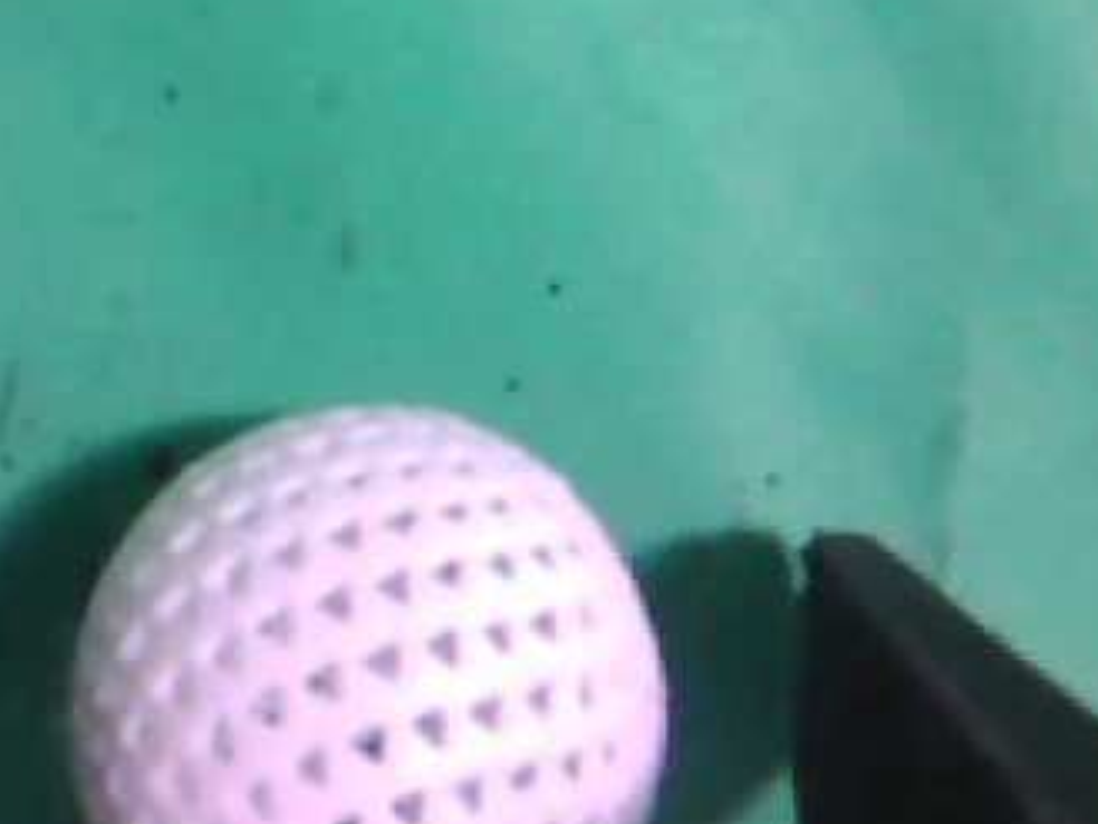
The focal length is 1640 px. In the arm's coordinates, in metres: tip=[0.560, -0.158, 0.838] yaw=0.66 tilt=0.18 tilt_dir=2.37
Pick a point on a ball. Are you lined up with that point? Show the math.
Ball: pixel (366, 708)
Going straight down, the gripper lands at: (333, 515)
Offset right in the picture ≈ 0.003 m
Offset up in the picture ≈ -0.003 m
Picture right, in the arm's axes = (cos(yaw), sin(yaw)) = (cos(0.66), sin(0.66)) = (0.790, 0.613)
Picture up, in the arm's axes = (-sin(yaw), cos(yaw)) = (-0.613, 0.790)
Move = offset right × picture right + offset up × picture up = 0.003 × (0.790, 0.613) + (-0.003) × (-0.613, 0.790) = (0.004, -0.001) m
New position = tip + move = (0.560, -0.158) + (0.004, -0.001) = (0.564, -0.159) m
Distance to move = √(0.004² + (-0.001)²) = 0.004 m
Lined up (within 0.02 m)? 0.004 < 0.02, so yes
